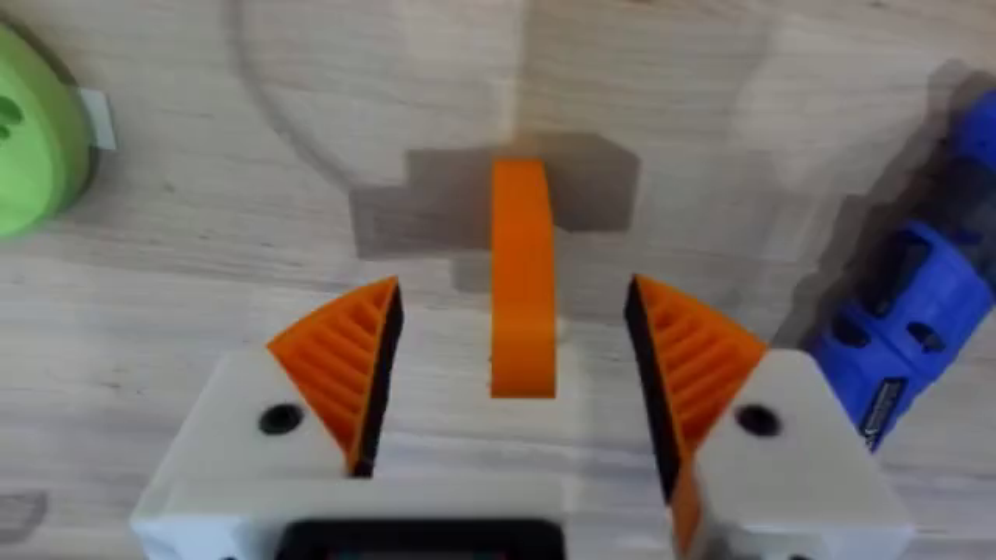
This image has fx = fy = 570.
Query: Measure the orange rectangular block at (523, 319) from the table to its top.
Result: ~8.9 centimetres
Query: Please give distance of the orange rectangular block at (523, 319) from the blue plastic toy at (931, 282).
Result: ~16.1 centimetres
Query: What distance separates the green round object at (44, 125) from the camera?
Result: ~19.1 centimetres
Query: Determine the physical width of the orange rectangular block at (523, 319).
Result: ~1.9 centimetres
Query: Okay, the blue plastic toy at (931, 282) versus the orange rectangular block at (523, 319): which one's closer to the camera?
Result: The orange rectangular block
